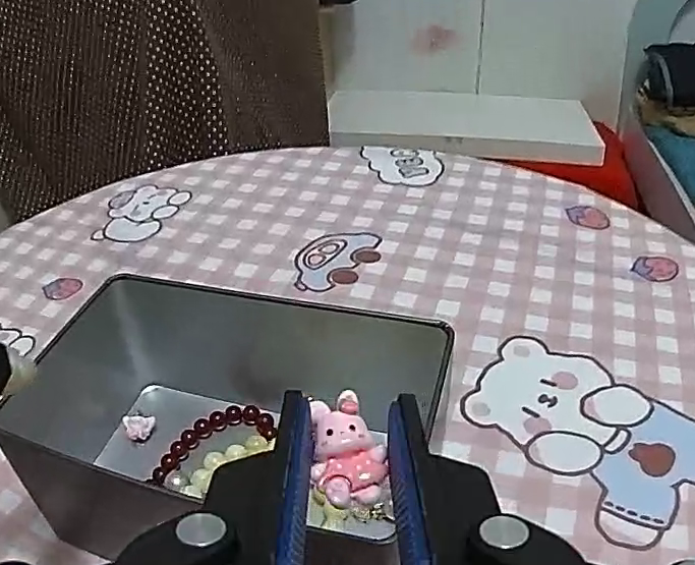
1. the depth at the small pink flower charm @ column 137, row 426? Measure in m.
0.264 m
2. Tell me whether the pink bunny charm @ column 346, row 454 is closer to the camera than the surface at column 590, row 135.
yes
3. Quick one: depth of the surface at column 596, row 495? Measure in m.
0.233 m
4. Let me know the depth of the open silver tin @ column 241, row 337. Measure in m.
0.252 m
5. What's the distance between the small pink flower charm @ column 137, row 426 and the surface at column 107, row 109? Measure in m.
0.716 m
